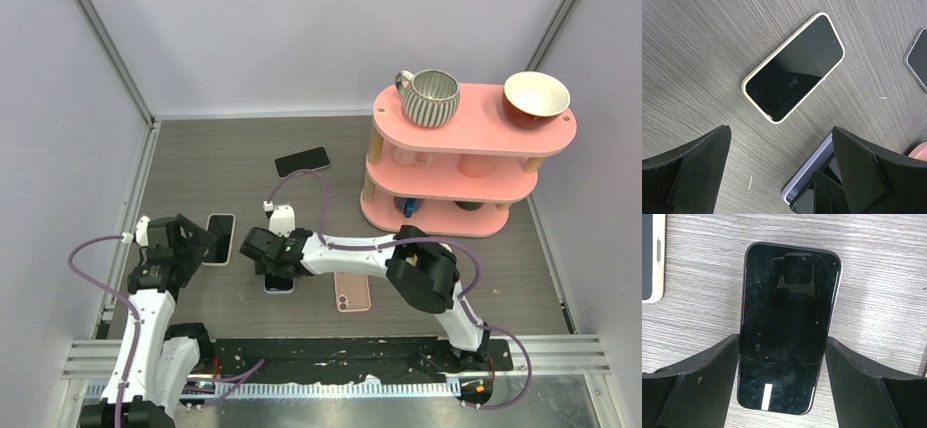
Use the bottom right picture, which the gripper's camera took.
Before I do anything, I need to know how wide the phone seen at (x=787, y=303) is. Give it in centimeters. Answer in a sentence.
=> Side to side, the width of the phone seen at (x=787, y=303) is about 7.1 cm.
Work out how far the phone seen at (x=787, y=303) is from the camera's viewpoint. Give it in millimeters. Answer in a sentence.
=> The distance between the lens and the phone seen at (x=787, y=303) is 136 mm.
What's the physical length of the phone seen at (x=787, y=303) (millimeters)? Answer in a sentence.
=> End to end, the phone seen at (x=787, y=303) spans about 144 mm.
